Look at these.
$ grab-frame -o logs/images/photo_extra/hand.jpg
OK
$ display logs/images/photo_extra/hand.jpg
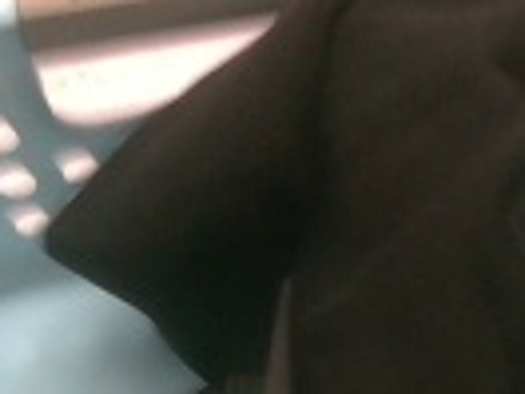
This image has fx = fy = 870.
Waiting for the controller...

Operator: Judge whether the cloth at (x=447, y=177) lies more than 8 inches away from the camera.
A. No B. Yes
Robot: A. No
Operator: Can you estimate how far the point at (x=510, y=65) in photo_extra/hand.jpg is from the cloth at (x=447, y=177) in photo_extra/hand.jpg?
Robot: 0.6 inches
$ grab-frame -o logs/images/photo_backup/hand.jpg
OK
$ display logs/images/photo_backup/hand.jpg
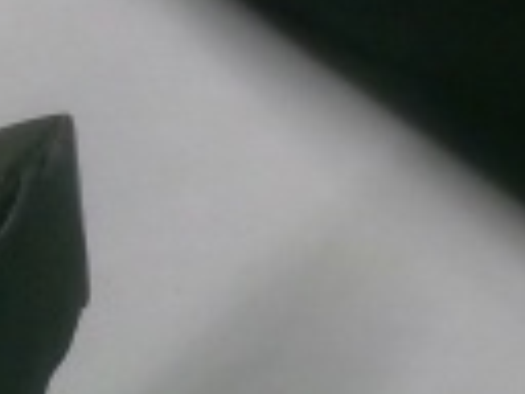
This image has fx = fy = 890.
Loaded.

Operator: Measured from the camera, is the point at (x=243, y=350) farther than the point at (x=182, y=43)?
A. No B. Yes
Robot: A. No
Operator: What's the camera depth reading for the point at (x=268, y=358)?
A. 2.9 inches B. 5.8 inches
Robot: B. 5.8 inches
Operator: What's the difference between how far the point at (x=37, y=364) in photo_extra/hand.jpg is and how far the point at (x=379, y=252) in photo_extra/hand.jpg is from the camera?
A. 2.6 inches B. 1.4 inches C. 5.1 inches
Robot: C. 5.1 inches
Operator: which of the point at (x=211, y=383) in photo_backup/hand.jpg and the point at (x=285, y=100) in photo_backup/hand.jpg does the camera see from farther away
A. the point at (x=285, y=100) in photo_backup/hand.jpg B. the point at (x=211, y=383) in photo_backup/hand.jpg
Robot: A. the point at (x=285, y=100) in photo_backup/hand.jpg
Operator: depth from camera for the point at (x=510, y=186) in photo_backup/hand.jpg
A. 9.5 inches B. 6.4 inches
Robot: B. 6.4 inches
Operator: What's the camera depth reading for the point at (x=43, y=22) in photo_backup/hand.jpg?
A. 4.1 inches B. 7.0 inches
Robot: B. 7.0 inches
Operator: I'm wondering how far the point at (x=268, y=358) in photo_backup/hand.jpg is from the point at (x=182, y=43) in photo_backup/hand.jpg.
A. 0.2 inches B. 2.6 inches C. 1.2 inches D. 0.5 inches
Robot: B. 2.6 inches
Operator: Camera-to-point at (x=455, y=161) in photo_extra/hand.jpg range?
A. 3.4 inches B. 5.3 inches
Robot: A. 3.4 inches
